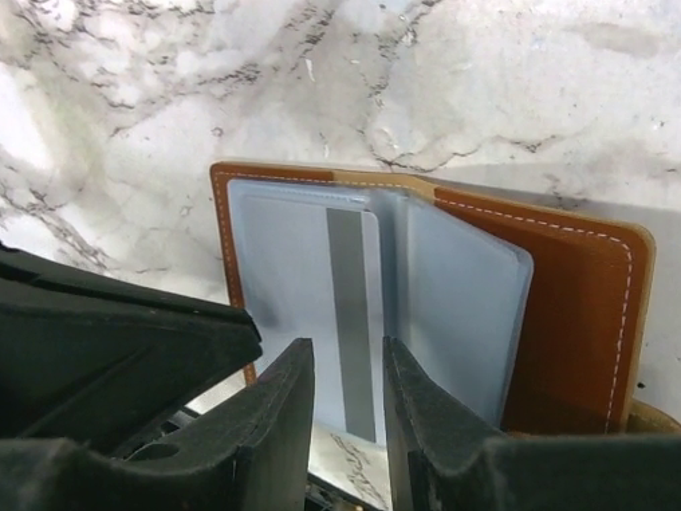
Should I advise someone starting from the wallet to search to the left in the image for the dark strip? Format: JSON

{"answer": "yes"}

Suppose I flip the picture like a mirror. Where does the dark strip land relative to the wallet: left or right? Format: JSON

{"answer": "right"}

